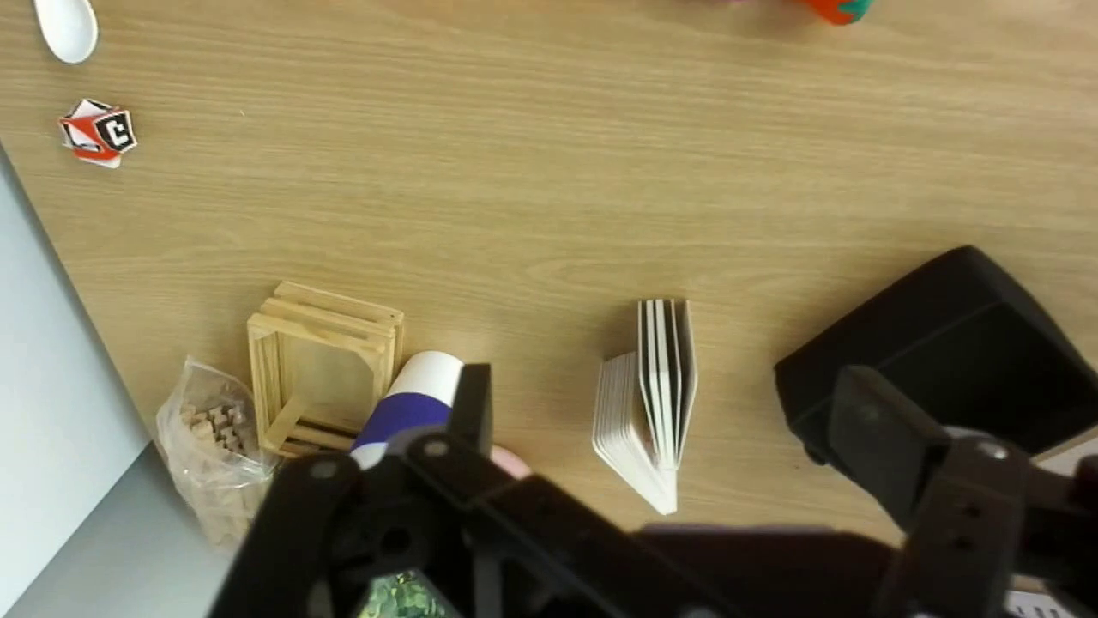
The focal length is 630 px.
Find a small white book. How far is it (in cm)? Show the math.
Position in the image: (646, 378)
Opposite edges: (630, 485), (662, 300)
Size in the image = √((662 − 630)² + (485 − 300)²) = 188 px
Actual size ≈ 14.6 cm
Depth = focal length × actual size ÷ size in the image = 630 × 14.6 ÷ 188 = 48.9 cm
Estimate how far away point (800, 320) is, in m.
0.49
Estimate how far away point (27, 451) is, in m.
0.60
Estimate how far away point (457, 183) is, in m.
0.47
